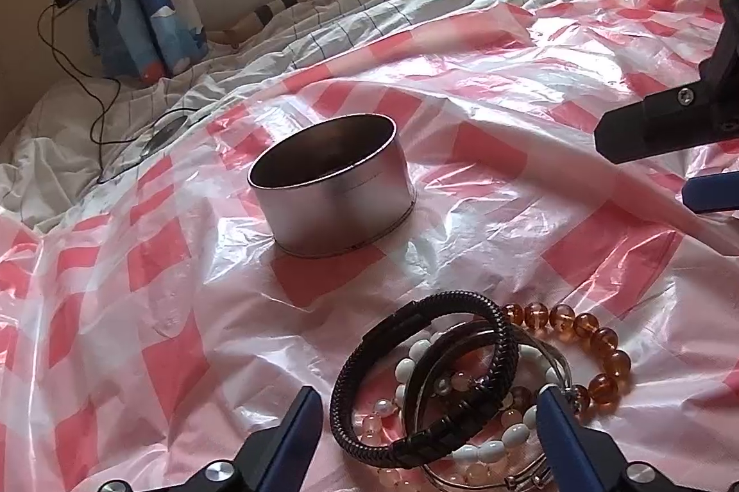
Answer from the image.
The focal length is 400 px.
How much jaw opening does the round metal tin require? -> 8.9 cm
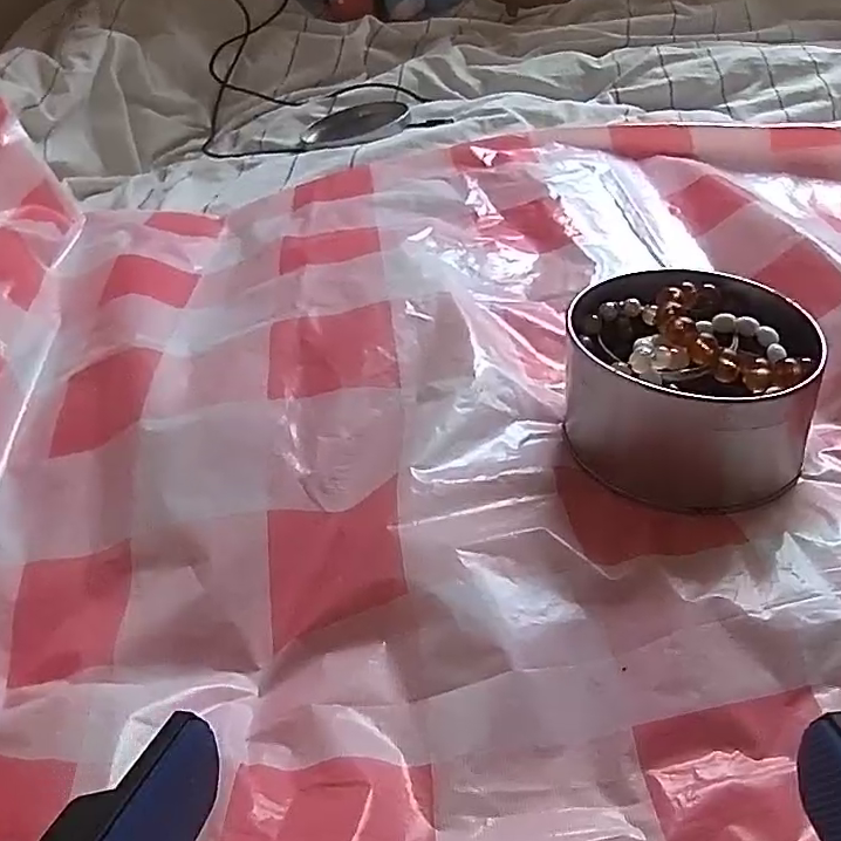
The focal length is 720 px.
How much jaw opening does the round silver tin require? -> 8.7 cm
